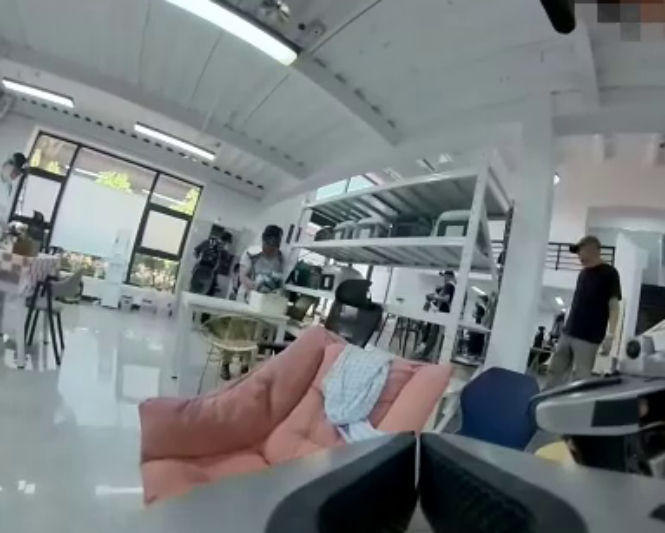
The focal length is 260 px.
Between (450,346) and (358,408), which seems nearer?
(358,408)

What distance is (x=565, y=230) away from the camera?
18.251ft

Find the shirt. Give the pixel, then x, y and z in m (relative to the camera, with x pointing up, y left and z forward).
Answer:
(358, 382), at (-0.364, -0.069, 0.779)

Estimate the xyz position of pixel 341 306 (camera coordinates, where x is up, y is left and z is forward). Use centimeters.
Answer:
(-25.3, -5.0, 168.6)

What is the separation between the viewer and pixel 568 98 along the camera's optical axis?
4.335 ft

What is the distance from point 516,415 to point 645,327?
8.574 feet

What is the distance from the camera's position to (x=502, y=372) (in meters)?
1.104

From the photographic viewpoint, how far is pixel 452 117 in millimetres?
2229

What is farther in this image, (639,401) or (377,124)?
(377,124)

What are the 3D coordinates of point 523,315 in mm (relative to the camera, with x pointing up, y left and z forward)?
(-267, -1100, 1241)

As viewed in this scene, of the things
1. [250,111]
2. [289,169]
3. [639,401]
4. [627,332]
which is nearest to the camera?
[639,401]

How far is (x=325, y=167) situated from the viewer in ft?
12.921

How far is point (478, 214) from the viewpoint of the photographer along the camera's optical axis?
4.010 ft

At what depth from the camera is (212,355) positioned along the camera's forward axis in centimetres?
265.6

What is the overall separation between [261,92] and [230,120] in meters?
0.908

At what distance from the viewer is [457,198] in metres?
1.650

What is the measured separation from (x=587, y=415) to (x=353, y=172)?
12.113 ft

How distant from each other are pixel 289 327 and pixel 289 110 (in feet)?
8.027
